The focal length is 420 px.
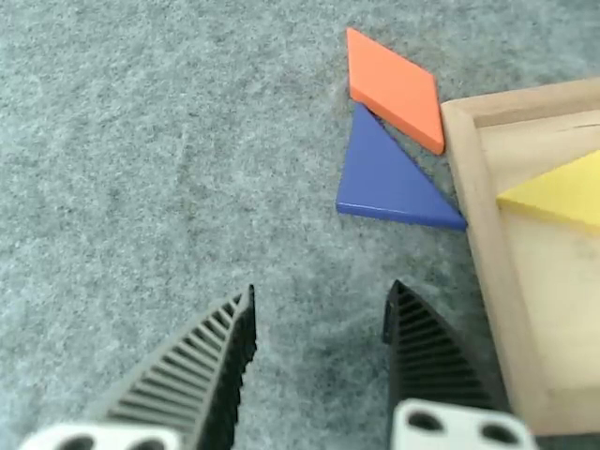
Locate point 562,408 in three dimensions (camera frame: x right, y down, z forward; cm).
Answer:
(8.1, 5.6, 13.0)

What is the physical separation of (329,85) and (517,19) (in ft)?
0.291

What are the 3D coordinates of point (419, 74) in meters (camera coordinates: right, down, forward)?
(0.050, -0.063, 0.175)

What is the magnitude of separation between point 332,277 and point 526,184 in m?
0.078

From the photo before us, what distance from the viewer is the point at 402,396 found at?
83 mm

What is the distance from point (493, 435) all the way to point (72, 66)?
24.5cm

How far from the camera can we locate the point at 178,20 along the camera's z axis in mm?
221

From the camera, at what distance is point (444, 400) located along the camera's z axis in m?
0.082

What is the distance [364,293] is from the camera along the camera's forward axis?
0.160 meters

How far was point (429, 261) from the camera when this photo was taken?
159 millimetres

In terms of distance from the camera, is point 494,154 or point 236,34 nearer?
point 494,154

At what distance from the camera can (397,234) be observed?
16.5 centimetres

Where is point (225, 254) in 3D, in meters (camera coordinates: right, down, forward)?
(-0.030, 0.011, 0.174)

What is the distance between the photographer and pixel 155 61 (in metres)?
0.214

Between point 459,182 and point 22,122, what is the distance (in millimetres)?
211

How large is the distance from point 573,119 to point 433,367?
0.421 ft

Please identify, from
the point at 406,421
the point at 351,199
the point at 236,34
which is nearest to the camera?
the point at 406,421

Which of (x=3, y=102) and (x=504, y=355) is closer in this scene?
(x=504, y=355)

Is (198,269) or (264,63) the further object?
(264,63)

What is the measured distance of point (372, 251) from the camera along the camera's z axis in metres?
0.164

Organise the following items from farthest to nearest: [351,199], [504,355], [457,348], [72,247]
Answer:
[72,247], [351,199], [504,355], [457,348]

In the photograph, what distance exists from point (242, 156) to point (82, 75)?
103mm

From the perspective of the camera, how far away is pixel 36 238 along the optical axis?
0.192 meters
